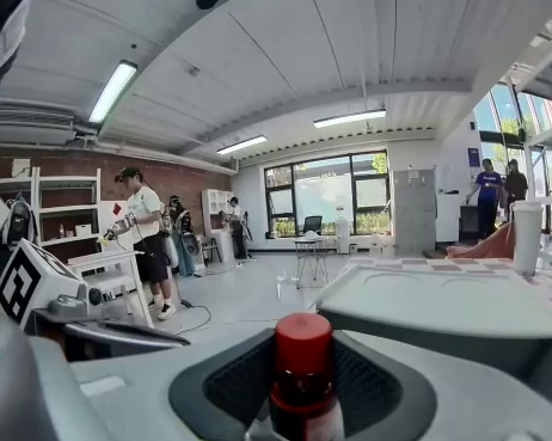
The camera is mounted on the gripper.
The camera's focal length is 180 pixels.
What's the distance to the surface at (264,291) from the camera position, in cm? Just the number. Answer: 245.5
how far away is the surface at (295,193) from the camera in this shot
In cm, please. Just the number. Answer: 500.8
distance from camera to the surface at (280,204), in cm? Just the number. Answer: 518.5
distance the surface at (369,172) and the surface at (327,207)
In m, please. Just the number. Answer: 1.399
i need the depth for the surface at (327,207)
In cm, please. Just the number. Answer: 460.6
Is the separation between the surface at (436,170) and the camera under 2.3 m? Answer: No.
